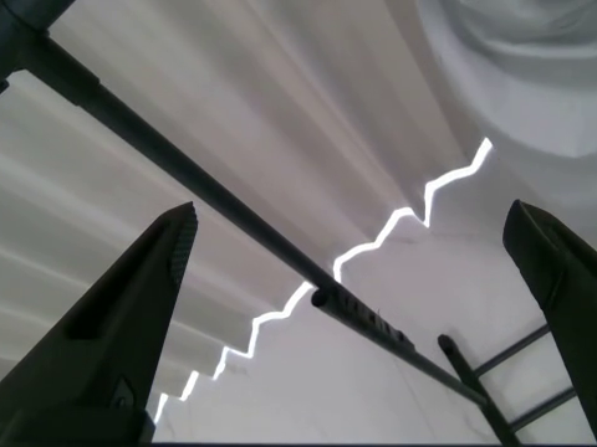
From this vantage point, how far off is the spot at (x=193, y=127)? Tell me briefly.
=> 100.8 centimeters or so.
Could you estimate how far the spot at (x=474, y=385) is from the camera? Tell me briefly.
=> Depth: 101.7 centimeters.
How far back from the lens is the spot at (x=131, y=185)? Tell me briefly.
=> Somewhere near 102.6 centimeters.
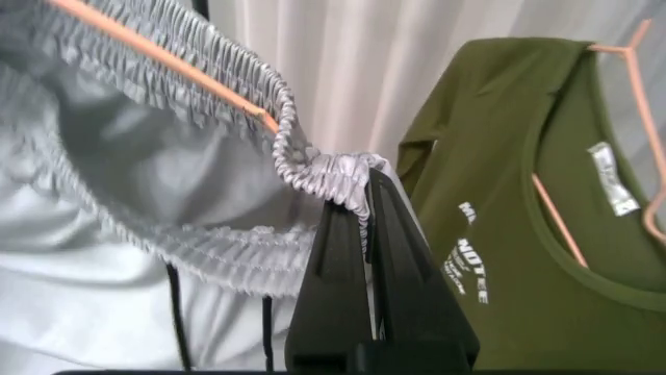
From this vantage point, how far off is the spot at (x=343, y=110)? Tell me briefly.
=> 125.1 centimeters or so.
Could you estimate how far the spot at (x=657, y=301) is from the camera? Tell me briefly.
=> Depth: 25.7 centimeters.
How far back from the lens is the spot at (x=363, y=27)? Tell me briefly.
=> Somewhere near 102.8 centimeters.
